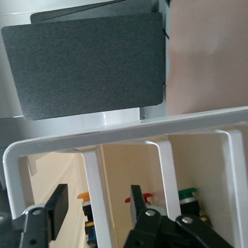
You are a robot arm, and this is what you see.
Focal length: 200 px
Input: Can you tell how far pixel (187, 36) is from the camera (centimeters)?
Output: Close to 45.5 centimeters.
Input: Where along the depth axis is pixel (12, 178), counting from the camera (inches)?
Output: Roughly 6.2 inches.
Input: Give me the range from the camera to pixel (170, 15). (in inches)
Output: It's about 20.9 inches away.
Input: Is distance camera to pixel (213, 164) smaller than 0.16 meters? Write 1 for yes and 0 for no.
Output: 0
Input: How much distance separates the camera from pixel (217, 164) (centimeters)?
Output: Roughly 22.7 centimeters from the viewpoint.
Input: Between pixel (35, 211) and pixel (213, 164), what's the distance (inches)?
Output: Just about 7.7 inches.
